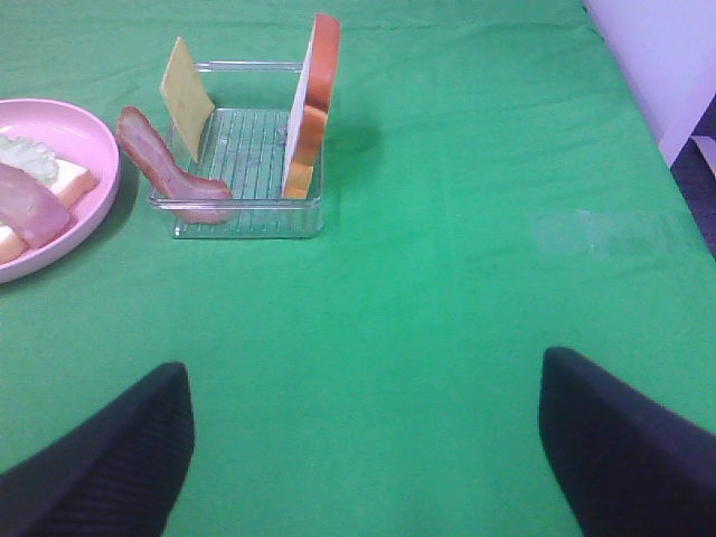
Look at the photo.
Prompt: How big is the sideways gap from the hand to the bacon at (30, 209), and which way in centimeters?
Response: left 24.8 cm

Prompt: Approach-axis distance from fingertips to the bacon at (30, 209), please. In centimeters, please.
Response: 32.5 cm

